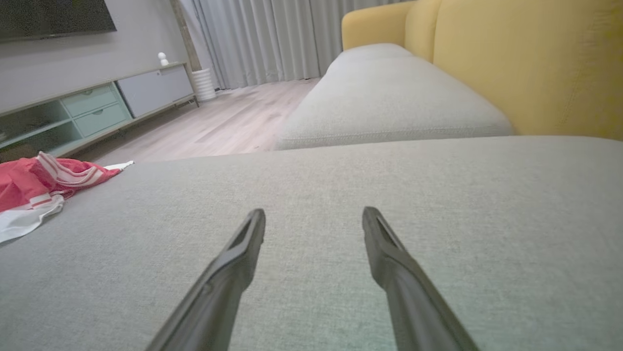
1. Judging from the image, how far is the point at <125, 218> from the point at <149, 24>, in meters? Round it.
3.3
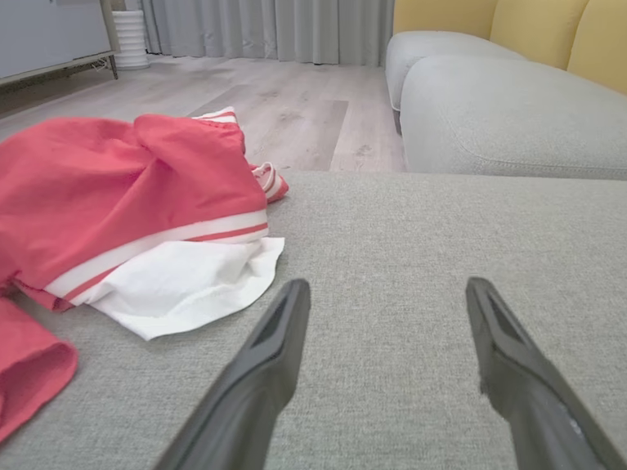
2. Judging from the image, how far is the point at <542, 199> from the point at <8, 207>, in meters? Round it.
0.4
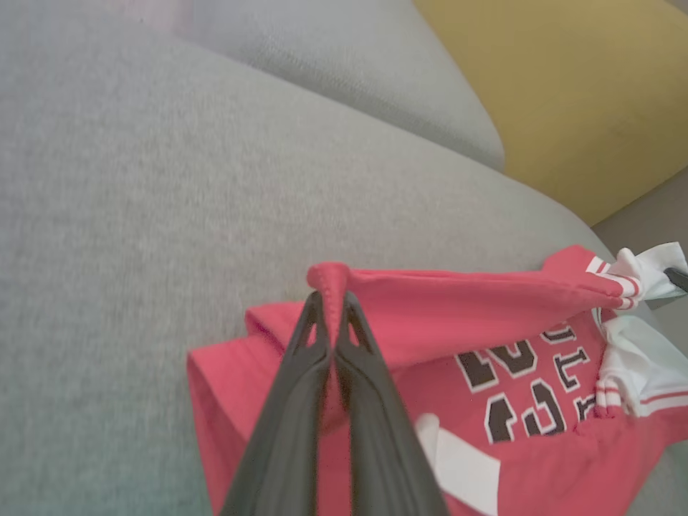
3. Judging from the image, how far is the mustard-yellow rounded cushion at <588, 94> from the point at <72, 44>, in meters? Round it.
0.8
